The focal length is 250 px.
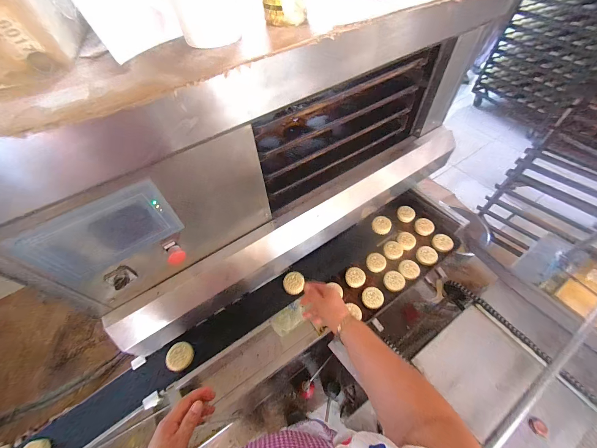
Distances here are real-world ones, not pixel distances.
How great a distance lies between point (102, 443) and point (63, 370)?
108.7cm

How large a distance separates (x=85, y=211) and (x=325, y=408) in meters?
1.329

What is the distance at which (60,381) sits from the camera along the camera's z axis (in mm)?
1364

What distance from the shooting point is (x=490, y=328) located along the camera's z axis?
840mm

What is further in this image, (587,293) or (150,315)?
(587,293)

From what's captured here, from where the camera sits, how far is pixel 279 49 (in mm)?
346

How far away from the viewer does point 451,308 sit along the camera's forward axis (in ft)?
2.985

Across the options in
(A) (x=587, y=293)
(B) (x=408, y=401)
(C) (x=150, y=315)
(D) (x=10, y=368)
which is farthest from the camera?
(D) (x=10, y=368)

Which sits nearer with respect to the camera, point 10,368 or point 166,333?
point 166,333

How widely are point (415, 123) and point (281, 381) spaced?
1.301 metres

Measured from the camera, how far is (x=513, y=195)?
68.31 inches

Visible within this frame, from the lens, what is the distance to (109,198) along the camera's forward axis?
432 mm

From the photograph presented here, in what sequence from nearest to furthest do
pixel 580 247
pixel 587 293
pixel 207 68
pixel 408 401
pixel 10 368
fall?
pixel 207 68 → pixel 408 401 → pixel 587 293 → pixel 580 247 → pixel 10 368

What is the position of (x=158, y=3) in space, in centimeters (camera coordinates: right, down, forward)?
(-20.6, -32.5, 37.0)

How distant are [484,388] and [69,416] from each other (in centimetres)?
127.5

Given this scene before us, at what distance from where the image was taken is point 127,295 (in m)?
0.613

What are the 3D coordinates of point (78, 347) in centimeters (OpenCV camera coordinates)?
(-126.2, 71.0, 143.4)

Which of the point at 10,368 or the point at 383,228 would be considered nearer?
the point at 383,228

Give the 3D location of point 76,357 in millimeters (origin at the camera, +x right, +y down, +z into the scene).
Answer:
(-1257, 760, 1422)

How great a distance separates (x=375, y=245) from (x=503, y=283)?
507 mm

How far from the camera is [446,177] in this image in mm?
2109

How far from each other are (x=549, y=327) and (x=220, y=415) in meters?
1.112

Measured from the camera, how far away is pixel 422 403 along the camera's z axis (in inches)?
15.17
